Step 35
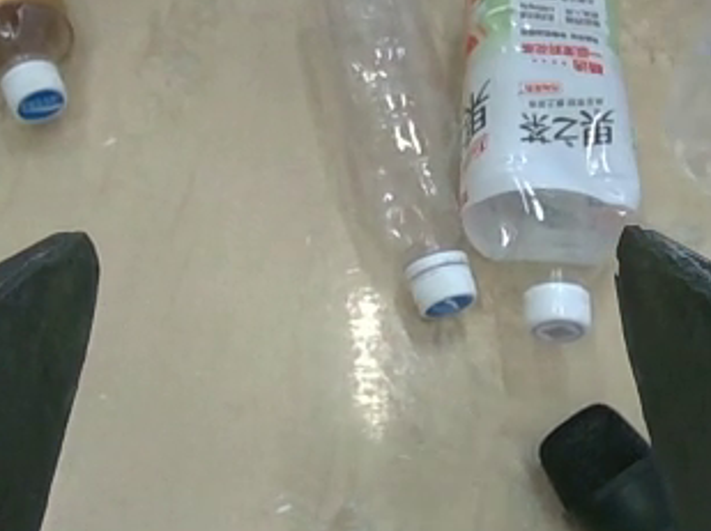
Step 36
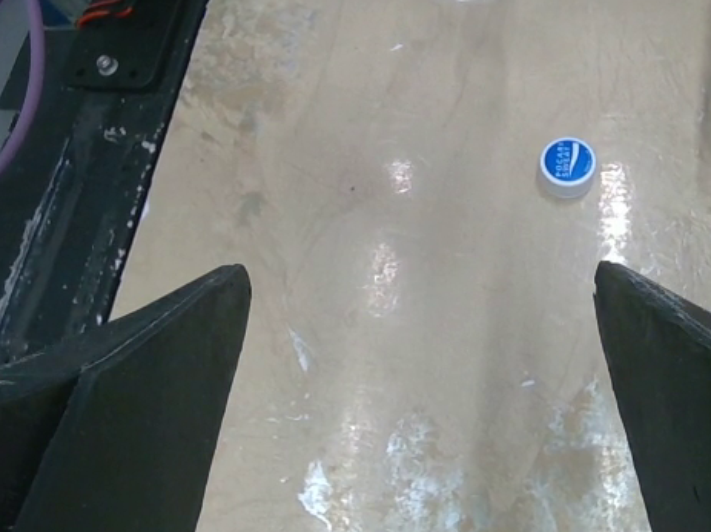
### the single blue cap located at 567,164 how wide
~2.9 centimeters

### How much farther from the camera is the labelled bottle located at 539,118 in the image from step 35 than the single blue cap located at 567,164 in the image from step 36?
11.7 centimeters

